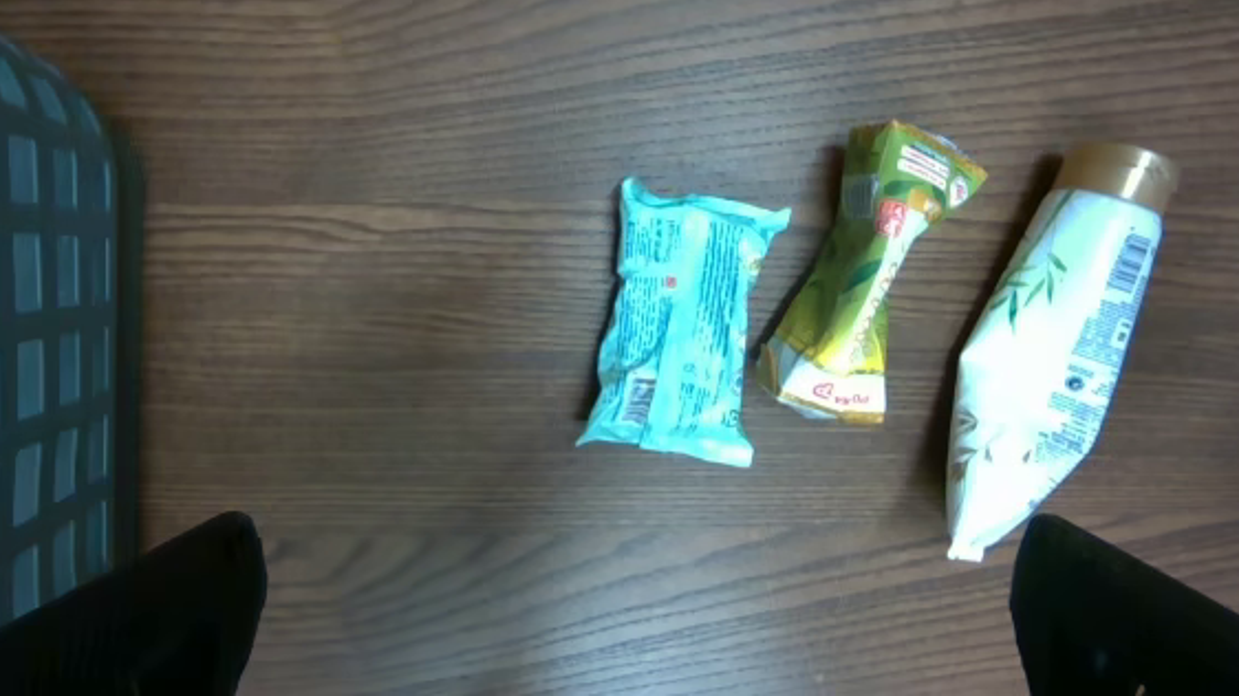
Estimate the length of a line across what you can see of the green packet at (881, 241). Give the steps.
Actual size ≈ 13.1 cm
Endpoints: (811, 417), (926, 133)
Apparent size = √((926 − 811)² + (417 − 133)²) = 306 px
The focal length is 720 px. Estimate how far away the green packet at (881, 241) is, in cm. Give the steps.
Distance from the camera = focal length × actual size ÷ apparent size = 720 × 13.1 ÷ 306 = 30.8 cm
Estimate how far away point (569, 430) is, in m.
0.355
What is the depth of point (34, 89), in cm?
25.2
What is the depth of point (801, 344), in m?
0.313
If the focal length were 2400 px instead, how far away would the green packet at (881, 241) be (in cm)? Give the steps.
Distance from the camera = focal length × actual size ÷ apparent size = 2400 × 13.1 ÷ 306 = 102.7 cm
